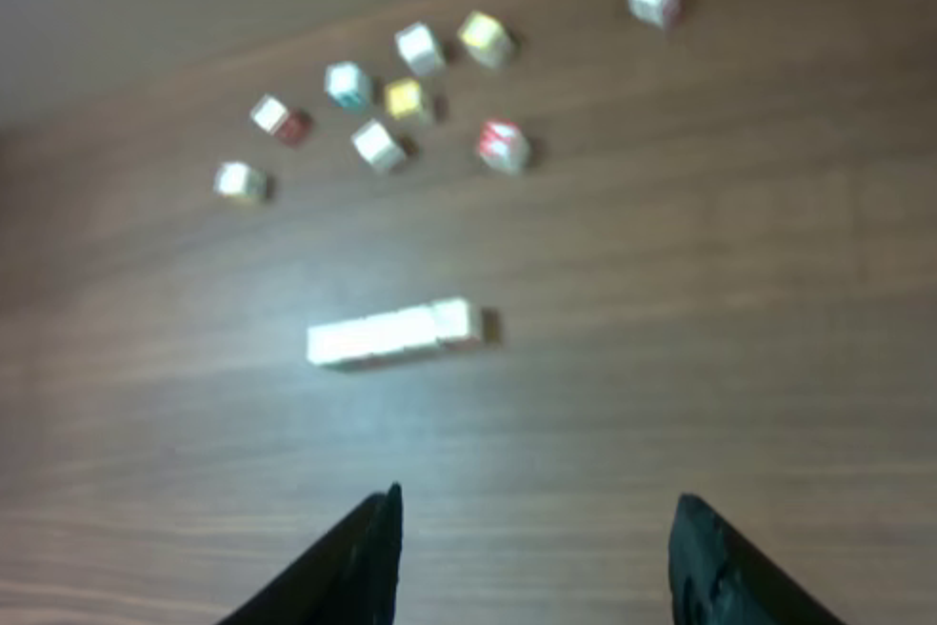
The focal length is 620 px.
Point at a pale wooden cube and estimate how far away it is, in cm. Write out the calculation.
Pixel: (381, 153)
Opposite edges: (361, 128), (395, 166)
Size in the image = sqrt((395 - 361)^2 + (166 - 128)^2) = 51 px
Physical size ≈ 4.7 cm
Depth = focal length * physical size / size in the image = 620 * 4.7 / 51 = 57.1 cm
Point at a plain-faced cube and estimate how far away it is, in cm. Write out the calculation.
Pixel: (419, 48)
Opposite edges: (409, 27), (432, 73)
Size in the image = sqrt((432 - 409)^2 + (73 - 27)^2) = 51 px
Physical size ≈ 4.7 cm
Depth = focal length * physical size / size in the image = 620 * 4.7 / 51 = 57.1 cm
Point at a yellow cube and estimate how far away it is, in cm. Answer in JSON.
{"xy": [408, 103], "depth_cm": 57.7}
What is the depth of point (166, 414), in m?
0.601
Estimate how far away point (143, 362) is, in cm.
62.9
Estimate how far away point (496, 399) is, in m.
0.501
